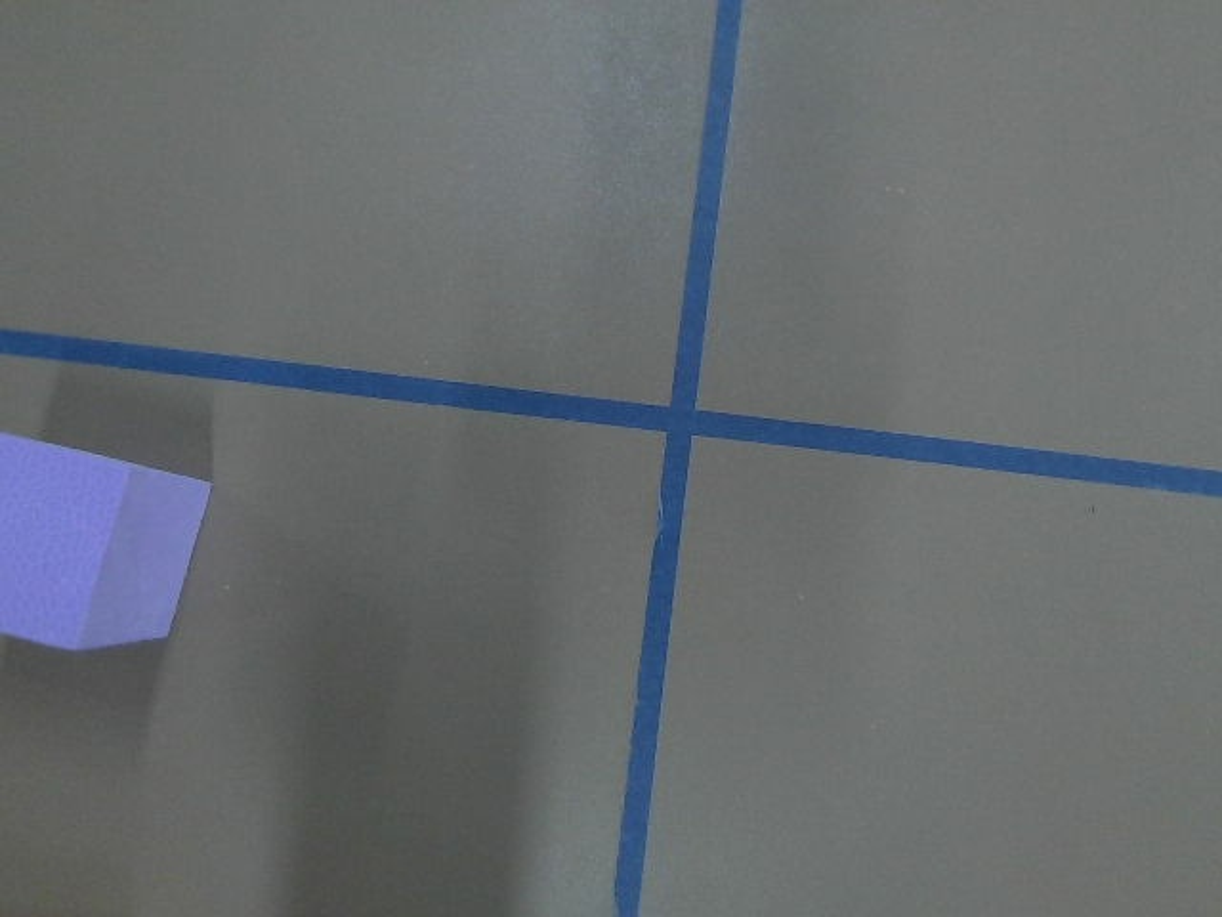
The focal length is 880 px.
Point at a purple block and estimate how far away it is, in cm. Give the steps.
Position in the image: (100, 530)
Edges: (62, 646), (106, 456)
Apparent span = sqrt((106 - 62)**2 + (646 - 456)**2) = 195 px
Real span ~ 6.1 cm
Depth = focal length * real span / apparent span = 880 * 6.1 / 195 = 27.5 cm
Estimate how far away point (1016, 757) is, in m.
0.336
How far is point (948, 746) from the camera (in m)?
0.336
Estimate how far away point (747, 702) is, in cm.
33.7
